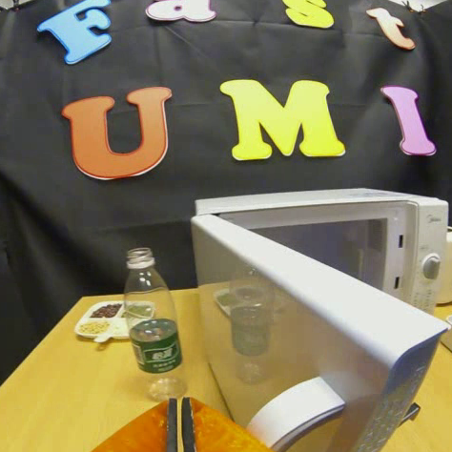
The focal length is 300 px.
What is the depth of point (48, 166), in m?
0.718
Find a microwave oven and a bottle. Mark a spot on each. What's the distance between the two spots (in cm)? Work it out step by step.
Microwave oven: at (369, 232), depth ≈ 42.3 cm
Bottle: at (149, 313), depth ≈ 32.5 cm
Difference across the image ≈ 35.6 cm
Depth difference = 42.3 - 32.5 = 9.8 cm
Distance = √(difference across the image² + depth difference²) = √(35.6² + 9.8²) = 36.9 cm
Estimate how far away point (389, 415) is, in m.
0.086
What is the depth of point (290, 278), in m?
0.140
